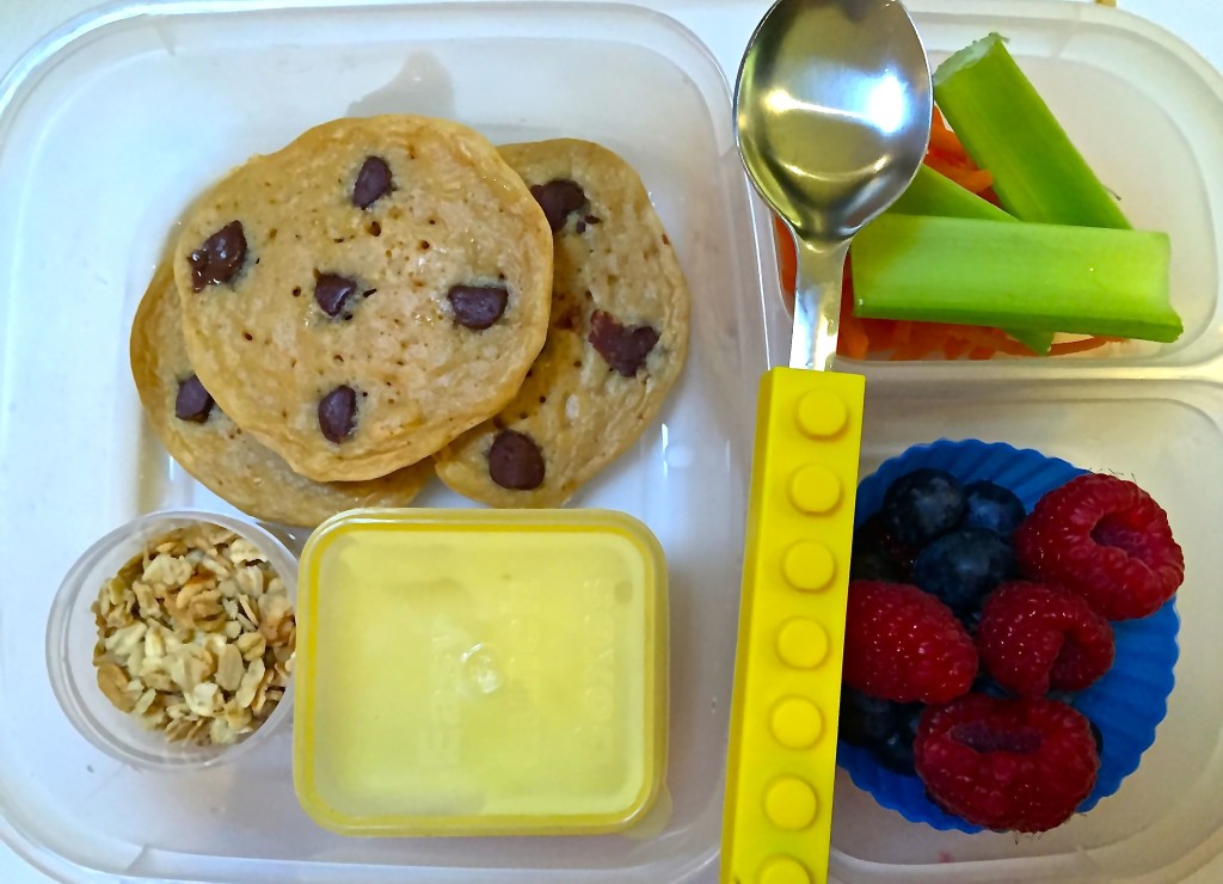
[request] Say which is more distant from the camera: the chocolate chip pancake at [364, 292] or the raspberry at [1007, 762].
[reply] The chocolate chip pancake
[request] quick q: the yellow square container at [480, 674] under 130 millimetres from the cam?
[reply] No
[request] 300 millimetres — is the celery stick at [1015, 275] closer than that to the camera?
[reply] Yes
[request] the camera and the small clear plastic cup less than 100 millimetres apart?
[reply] No
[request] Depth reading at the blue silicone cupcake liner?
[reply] Around 219 millimetres
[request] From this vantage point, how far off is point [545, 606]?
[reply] Around 219 millimetres
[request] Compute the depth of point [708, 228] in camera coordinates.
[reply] Around 242 millimetres
